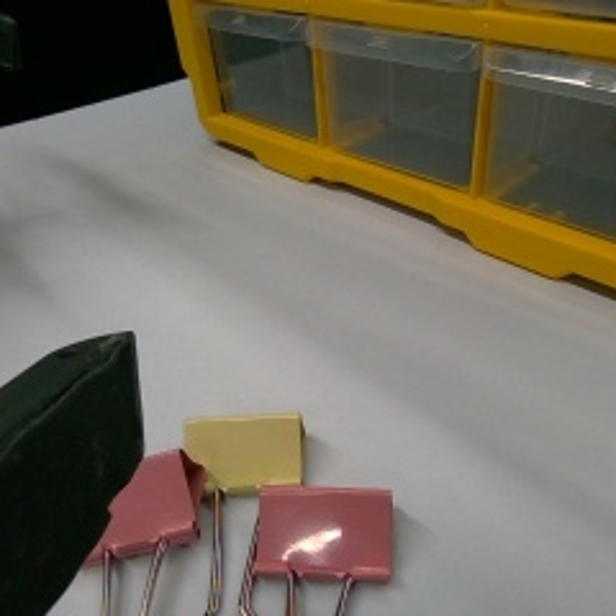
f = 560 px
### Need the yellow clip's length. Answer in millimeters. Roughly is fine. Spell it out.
thirty-nine millimetres

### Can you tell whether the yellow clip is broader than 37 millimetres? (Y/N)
N

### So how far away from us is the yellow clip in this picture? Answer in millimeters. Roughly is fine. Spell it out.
one hundred ninety-five millimetres

